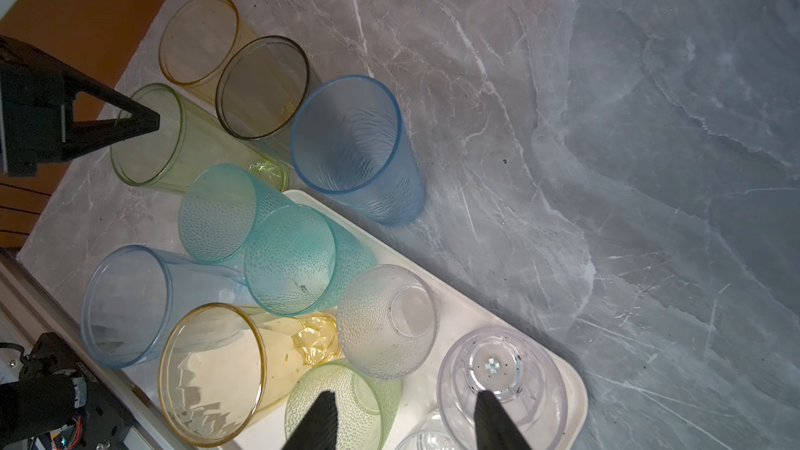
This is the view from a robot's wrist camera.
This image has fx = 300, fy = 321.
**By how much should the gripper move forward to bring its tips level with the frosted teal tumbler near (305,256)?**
approximately 12.8 cm

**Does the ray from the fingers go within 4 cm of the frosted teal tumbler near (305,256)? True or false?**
false

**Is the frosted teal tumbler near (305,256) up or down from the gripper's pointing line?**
down

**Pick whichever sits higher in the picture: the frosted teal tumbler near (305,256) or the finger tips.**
the frosted teal tumbler near (305,256)

